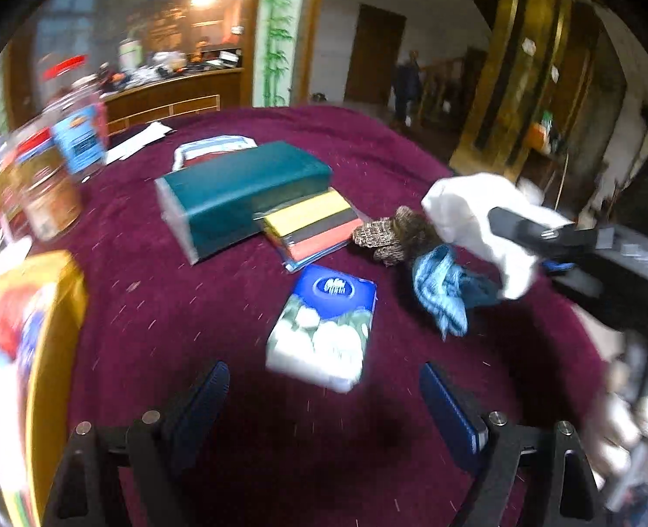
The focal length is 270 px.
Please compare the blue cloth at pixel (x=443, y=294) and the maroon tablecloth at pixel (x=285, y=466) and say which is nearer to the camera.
The maroon tablecloth
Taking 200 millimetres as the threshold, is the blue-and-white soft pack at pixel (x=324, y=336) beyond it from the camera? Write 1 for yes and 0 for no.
0
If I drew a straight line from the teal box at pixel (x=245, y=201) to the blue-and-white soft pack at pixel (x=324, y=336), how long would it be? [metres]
0.12 metres
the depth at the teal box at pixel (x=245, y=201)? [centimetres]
20 centimetres
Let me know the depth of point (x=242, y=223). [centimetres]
21 centimetres
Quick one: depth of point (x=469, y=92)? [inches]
91 inches
